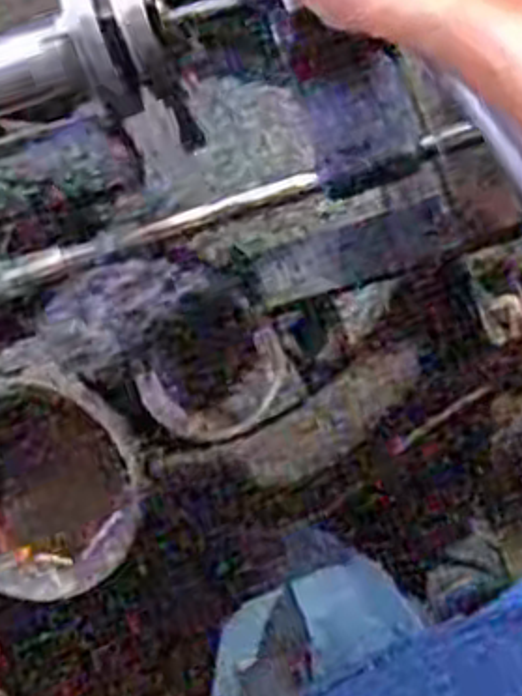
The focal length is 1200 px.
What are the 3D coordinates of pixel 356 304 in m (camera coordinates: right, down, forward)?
(0.059, -0.027, 0.744)

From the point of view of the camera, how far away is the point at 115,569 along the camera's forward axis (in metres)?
0.737

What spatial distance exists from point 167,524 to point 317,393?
11.7 cm

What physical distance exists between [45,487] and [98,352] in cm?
8.5

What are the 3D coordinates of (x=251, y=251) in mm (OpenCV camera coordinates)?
(-6, -58, 728)

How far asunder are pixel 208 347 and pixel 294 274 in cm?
6.7

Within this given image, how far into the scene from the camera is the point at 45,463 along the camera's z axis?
0.731 m

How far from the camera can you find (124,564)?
0.737 meters

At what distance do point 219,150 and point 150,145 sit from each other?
4.1cm

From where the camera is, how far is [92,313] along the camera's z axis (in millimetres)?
708

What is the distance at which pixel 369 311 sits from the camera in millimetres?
748

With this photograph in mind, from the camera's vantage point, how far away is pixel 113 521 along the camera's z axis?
0.736 m

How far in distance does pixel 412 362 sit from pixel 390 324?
28 millimetres

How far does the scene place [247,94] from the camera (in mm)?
699

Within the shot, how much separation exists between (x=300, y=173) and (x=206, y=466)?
0.604 feet

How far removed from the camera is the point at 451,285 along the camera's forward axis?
73.9cm

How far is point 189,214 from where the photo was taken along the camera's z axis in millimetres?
710

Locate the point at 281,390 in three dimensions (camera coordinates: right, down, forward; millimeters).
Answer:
(13, 25, 750)
